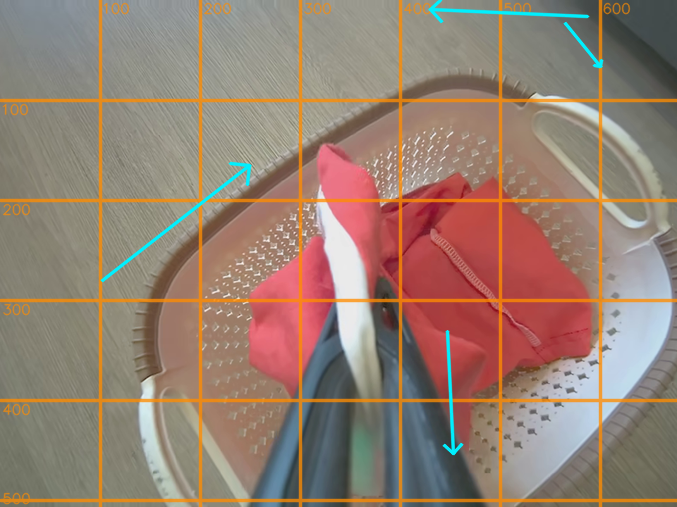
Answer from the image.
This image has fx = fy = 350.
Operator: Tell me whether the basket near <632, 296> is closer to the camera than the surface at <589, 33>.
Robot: Yes
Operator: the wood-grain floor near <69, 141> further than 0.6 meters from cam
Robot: No
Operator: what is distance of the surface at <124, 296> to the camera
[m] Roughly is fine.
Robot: 0.37
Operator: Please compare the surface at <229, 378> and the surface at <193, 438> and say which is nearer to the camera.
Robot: surface at <229, 378>
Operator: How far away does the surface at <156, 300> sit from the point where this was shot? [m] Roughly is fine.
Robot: 0.21
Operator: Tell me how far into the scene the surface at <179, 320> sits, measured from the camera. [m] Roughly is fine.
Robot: 0.22
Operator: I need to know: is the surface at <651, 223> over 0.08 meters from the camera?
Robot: Yes
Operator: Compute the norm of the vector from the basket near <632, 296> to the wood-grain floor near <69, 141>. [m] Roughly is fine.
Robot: 0.57
